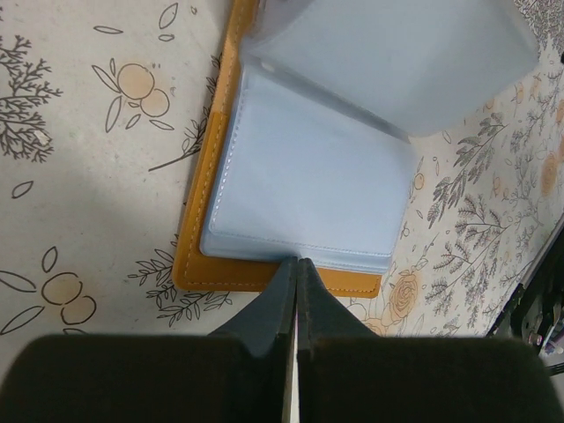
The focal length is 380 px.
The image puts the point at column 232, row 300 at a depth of 5.5 in.
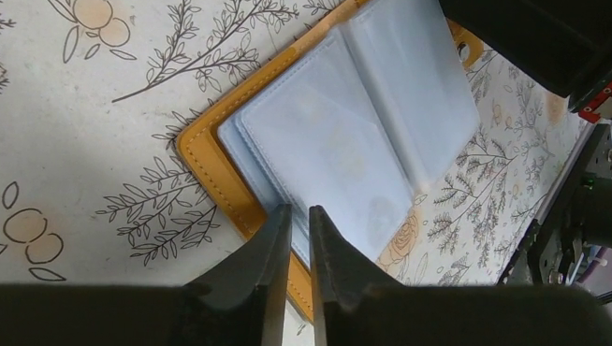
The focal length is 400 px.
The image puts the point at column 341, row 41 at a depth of 6.3 in.
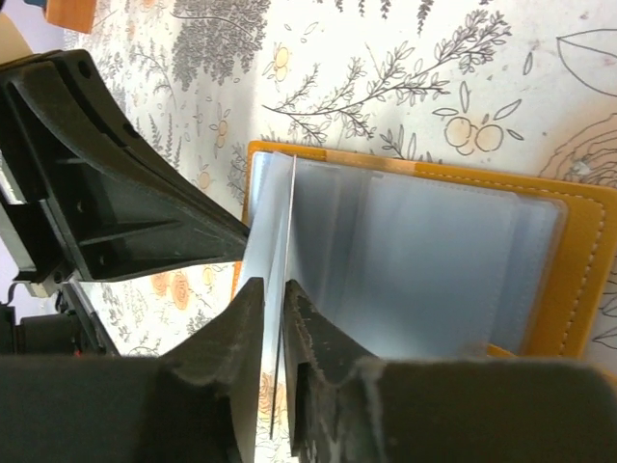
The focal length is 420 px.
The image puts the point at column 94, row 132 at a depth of 6.7 in.
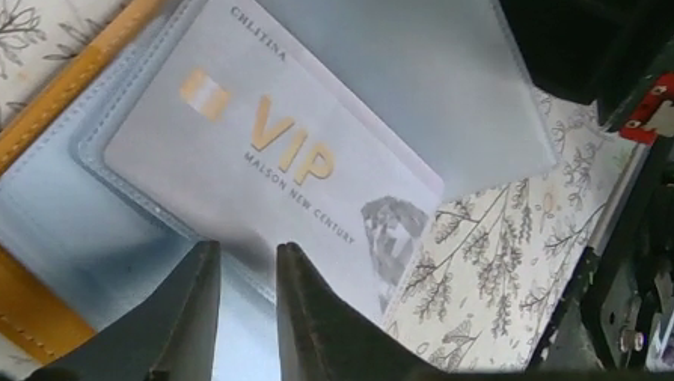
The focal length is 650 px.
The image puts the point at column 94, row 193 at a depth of 5.3 in.
